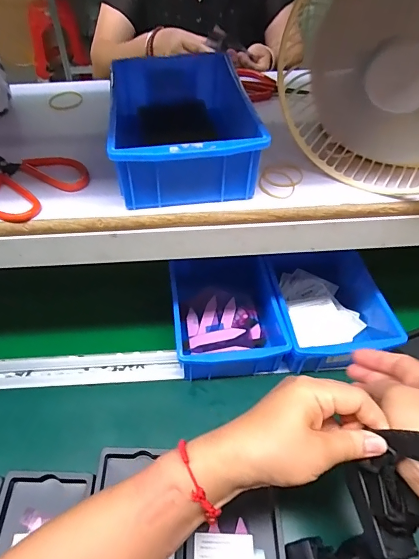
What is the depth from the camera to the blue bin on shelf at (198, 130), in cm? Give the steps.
Edge pixels: (107, 136), (271, 137)
Actual span across the view: about 16.5 cm
Apparent span = sqrt((271 - 107)^2 + (137 - 136)^2) = 164 px
Focal length: about 400 px
Distance from the camera = focal length * actual span / apparent span = 400 * 16.5 / 164 = 40.2 cm
